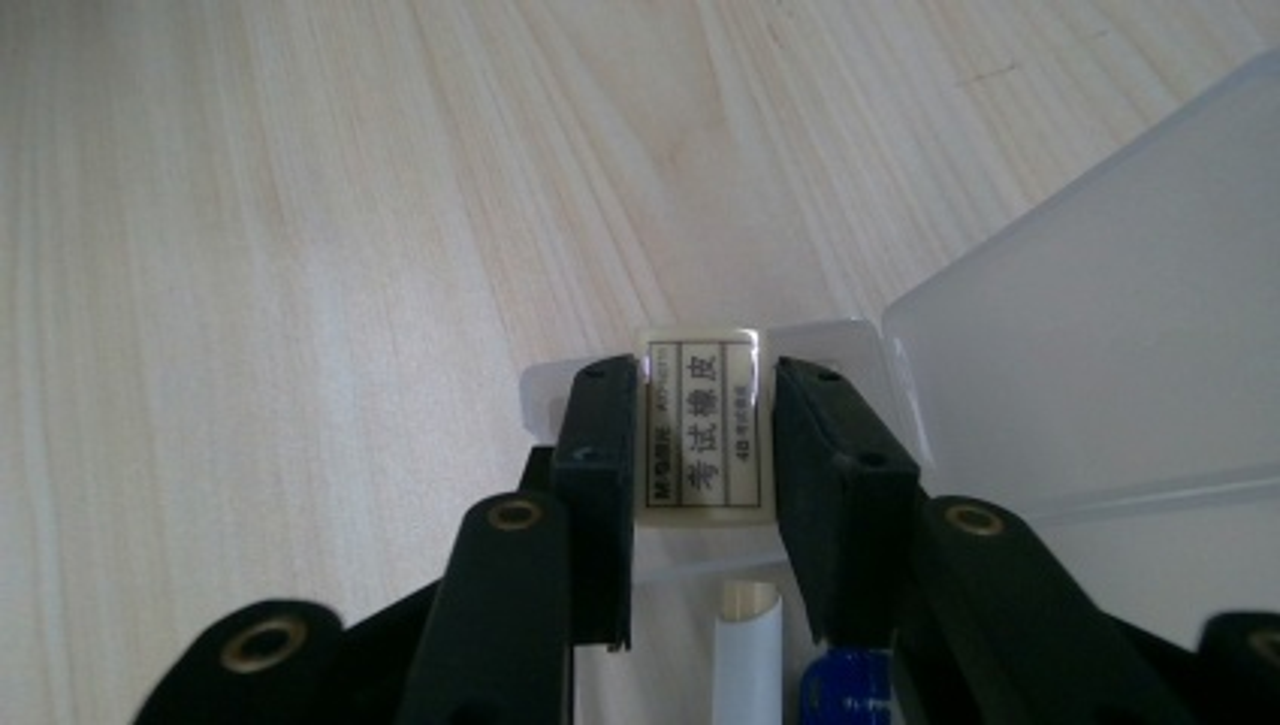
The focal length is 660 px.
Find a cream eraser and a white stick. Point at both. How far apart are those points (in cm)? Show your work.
Cream eraser: pixel (698, 430), depth ≈ 9.7 cm
White stick: pixel (750, 635), depth ≈ 12.4 cm
Difference in the image plane ≈ 4.3 cm
Depth difference = 12.4 - 9.7 = 2.7 cm
Total distance = sqrt(difference in the image plane^2 + depth difference^2) = sqrt(4.3^2 + 2.7^2) = 5.1 cm
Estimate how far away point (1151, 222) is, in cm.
11.6
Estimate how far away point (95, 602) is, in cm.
13.7
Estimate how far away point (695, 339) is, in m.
0.101
